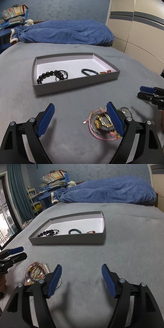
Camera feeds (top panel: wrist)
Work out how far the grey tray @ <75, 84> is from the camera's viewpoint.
approximately 19.8 centimeters

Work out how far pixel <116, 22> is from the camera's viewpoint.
approximately 132.5 centimeters

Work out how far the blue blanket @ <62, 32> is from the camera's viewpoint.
approximately 77.0 centimeters

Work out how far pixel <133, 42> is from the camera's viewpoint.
approximately 109.6 centimeters

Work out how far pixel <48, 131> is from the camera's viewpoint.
approximately 10.7 centimeters

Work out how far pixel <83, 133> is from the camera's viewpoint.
approximately 11.7 centimeters

